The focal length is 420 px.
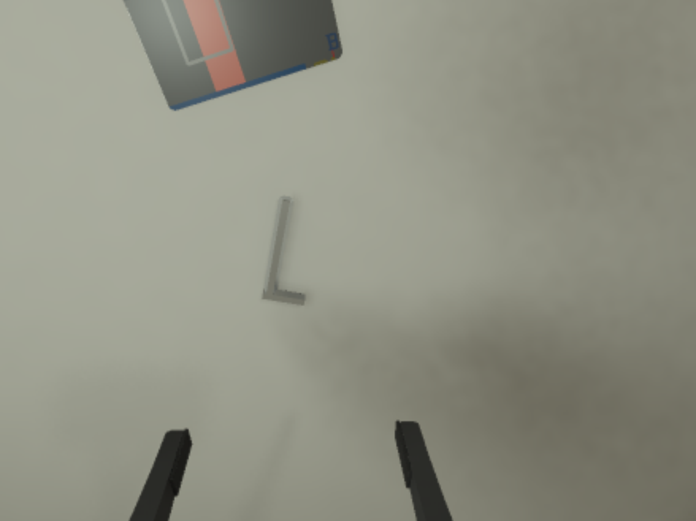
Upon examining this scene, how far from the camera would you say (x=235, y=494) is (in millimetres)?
344

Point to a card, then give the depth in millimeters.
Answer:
(235, 11), 185 millimeters

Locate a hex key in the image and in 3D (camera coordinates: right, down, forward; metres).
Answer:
(278, 257), at (-0.041, -0.002, 0.235)

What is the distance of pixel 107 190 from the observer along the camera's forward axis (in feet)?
0.70

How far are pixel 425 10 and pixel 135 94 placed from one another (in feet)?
0.45

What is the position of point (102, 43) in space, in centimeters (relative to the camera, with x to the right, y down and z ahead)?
(-11.1, -9.7, 18.5)

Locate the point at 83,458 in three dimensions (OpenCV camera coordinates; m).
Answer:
(-0.213, 0.158, 0.308)

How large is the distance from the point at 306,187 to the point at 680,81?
18.4cm

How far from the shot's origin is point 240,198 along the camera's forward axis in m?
0.22

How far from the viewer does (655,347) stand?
0.30 m

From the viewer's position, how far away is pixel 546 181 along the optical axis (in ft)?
0.78

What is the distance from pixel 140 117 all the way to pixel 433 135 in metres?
0.14

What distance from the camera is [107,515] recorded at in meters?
0.34

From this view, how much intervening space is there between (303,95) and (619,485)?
16.08 inches

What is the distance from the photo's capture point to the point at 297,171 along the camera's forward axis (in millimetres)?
221

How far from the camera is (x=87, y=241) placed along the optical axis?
0.23 m
